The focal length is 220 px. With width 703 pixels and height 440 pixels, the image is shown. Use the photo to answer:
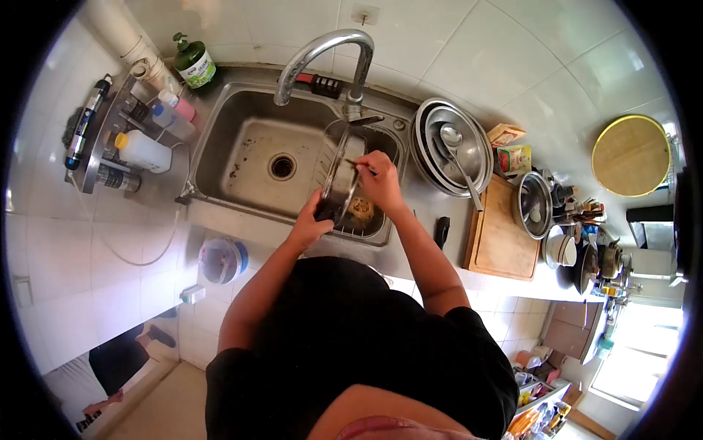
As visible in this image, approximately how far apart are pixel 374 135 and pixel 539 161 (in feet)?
2.406

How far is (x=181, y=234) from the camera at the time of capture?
3.630 ft

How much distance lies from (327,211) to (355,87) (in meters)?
0.317

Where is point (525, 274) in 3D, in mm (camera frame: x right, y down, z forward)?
(700, 189, 661)

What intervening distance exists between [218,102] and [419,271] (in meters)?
0.787

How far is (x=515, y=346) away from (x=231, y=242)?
2.813 m

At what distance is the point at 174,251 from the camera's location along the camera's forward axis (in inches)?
40.63

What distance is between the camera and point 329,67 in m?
0.547

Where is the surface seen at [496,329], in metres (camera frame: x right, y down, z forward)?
(1.452, 0.999, 1.652)

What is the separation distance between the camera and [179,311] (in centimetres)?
132.3

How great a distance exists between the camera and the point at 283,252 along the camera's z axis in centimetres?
42.1

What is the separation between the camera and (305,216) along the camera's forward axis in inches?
17.39

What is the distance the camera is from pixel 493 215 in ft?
2.092

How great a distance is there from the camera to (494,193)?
637 mm

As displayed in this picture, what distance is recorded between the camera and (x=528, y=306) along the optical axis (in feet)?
5.577

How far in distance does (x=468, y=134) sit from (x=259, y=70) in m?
0.752

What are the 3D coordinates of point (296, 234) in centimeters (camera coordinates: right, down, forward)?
(-10.0, 1.6, 43.1)

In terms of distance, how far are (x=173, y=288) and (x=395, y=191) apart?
142.1 cm
